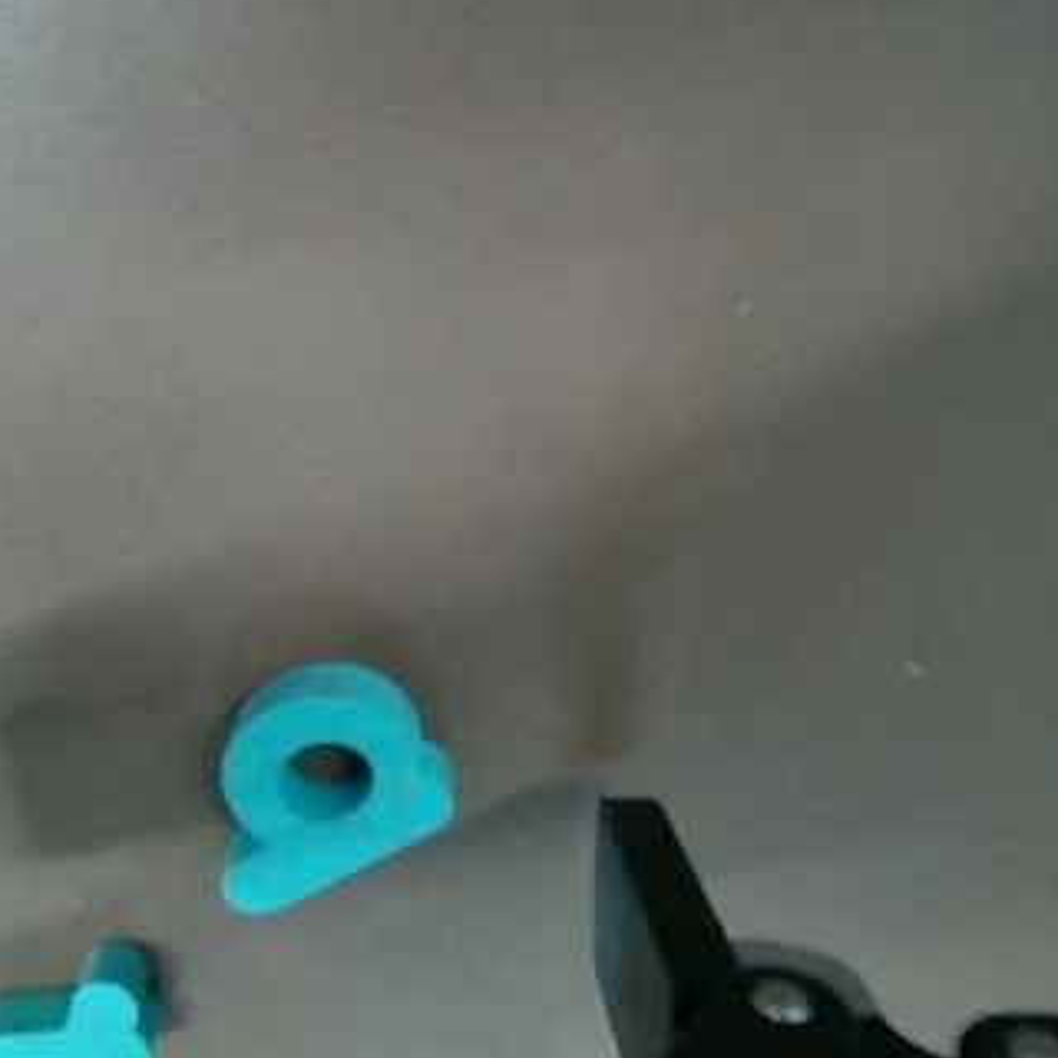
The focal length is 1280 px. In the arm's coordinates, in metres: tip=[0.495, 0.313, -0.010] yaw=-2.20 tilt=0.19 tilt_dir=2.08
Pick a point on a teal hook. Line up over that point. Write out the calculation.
Teal hook: pixel (309, 831)
Going straight down, the gripper lands at: (281, 841)
Error right in the picture ≈ 0.004 m
Error up in the picture ≈ 0.009 m
Picture right, in the arm's axes = (cos(yaw), sin(yaw)) = (cos(-2.20), sin(-2.20)) = (-0.589, -0.808)
Picture up, in the arm's axes = (-sin(yaw), cos(yaw)) = (0.808, -0.589)
Move = error right × picture right + error up × picture up = 0.004 × (-0.589, -0.808) + 0.009 × (0.808, -0.589) = (0.005, -0.009) m
Target = tip + move = (0.495, 0.313) + (0.005, -0.009) = (0.500, 0.304) m
Distance to move = √(0.005² + (-0.009)²) = 0.010 m
Lined up to begin with (within 0.02 m)? 0.010 < 0.02, so yes
